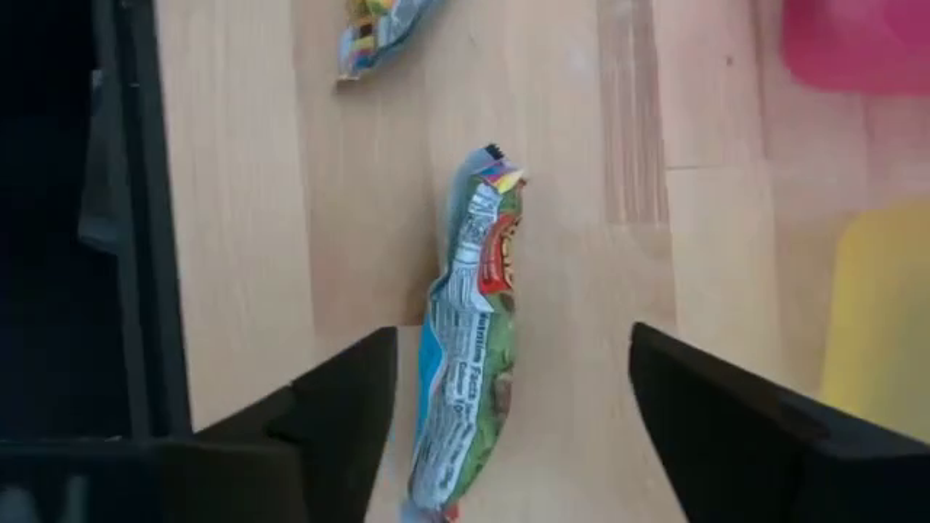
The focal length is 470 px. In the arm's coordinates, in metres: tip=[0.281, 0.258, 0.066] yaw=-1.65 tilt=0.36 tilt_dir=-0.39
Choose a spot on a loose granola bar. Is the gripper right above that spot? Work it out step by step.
Loose granola bar: pixel (468, 349)
Spot straight below the gripper: (489, 323)
Error right in the image ≈ -0.006 m
Error up in the image ≈ -0.009 m
Image right, in the arm's axes = (cos(yaw), sin(yaw)) = (cos(-1.65), sin(-1.65)) = (-0.079, -0.997)
Image up, in the arm's axes = (-sin(yaw), cos(yaw)) = (0.997, -0.079)
Move = error right × image right + error up × image up = -0.006 × (-0.079, -0.997) + (-0.009) × (0.997, -0.079) = (-0.008, 0.007) m
Goal = tip + move = (0.281, 0.258) + (-0.008, 0.007) = (0.273, 0.265) m
Distance to move = √((-0.008)² + 0.007²) = 0.011 m
Lined up (within 0.02 m)? 0.011 < 0.02, so yes
